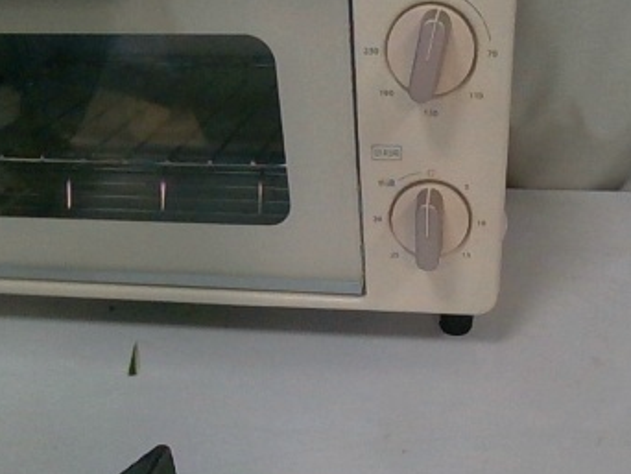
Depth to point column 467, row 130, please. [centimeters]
approx. 30.8 cm
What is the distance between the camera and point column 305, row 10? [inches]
approx. 11.9 in
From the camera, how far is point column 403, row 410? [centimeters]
approx. 33.7 cm
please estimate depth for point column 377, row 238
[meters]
approx. 0.342 m
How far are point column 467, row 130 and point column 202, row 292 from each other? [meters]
approx. 0.156 m
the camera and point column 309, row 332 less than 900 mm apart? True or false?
true
